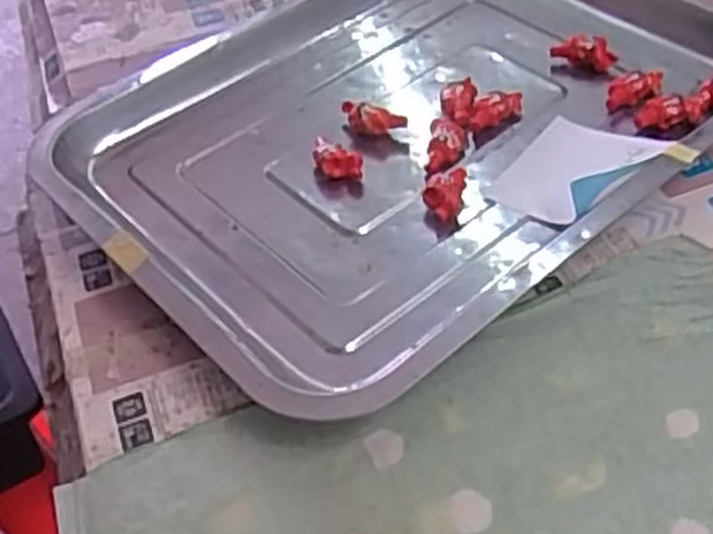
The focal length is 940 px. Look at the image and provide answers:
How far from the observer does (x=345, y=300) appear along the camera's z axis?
42.4 centimetres

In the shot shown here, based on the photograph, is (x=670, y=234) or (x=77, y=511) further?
(x=670, y=234)

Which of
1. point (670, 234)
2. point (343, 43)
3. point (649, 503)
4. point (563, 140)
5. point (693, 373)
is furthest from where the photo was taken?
point (343, 43)

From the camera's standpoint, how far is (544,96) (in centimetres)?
51.6

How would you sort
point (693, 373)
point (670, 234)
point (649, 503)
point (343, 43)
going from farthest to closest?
point (343, 43) > point (670, 234) > point (693, 373) > point (649, 503)

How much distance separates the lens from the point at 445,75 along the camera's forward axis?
537 millimetres

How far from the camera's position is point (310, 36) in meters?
0.56

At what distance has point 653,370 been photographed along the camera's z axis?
385 millimetres

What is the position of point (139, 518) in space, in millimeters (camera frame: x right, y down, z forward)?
(-82, 95, 359)

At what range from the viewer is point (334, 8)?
56.6 cm

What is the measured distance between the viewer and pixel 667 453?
14.09 inches

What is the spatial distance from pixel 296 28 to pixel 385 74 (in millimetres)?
63

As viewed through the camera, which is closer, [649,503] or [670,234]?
[649,503]

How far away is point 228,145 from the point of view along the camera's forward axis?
1.671 feet

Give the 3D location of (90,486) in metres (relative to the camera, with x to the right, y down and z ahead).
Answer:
(-0.104, 0.086, 0.375)

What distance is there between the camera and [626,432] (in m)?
0.37

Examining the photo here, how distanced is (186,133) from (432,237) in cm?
15.8

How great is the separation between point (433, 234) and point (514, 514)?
15.1cm

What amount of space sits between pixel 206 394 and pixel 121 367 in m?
0.04

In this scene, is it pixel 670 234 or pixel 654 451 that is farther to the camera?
pixel 670 234

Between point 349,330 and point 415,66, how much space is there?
0.20 metres

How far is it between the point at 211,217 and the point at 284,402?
0.14m

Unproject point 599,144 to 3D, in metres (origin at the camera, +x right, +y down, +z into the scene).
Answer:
(0.125, -0.063, 0.479)
